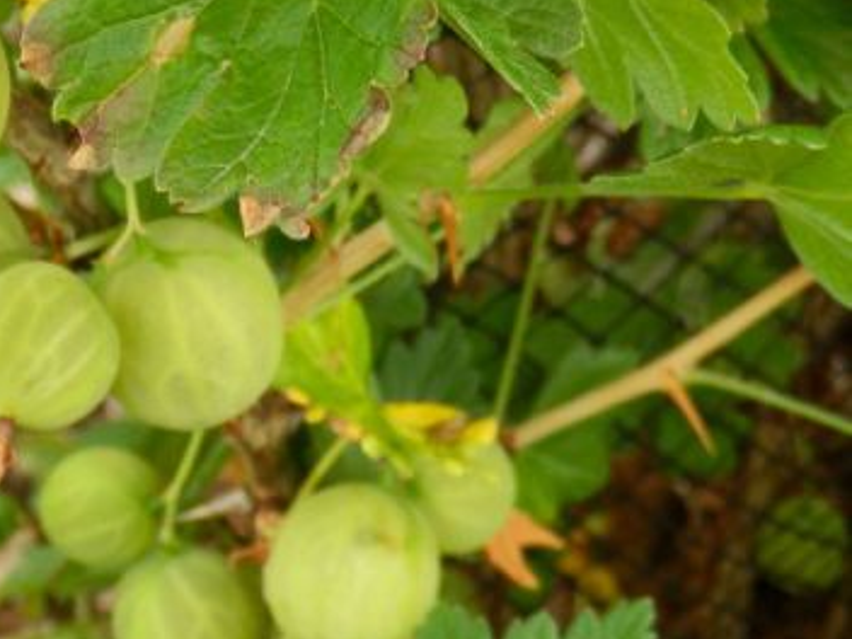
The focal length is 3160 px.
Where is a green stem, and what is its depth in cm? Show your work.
Location: (524, 311)
Edge pixels: (497, 422), (548, 199)
Size in the image = √((548 - 497)² + (422 - 199)²) = 229 px
Actual size ≈ 2.5 cm
Distance from the camera = focal length · actual size / size in the image = 3160 · 2.5 / 229 = 34.5 cm
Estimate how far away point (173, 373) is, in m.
0.280
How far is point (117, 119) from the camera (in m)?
0.256
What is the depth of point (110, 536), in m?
0.338
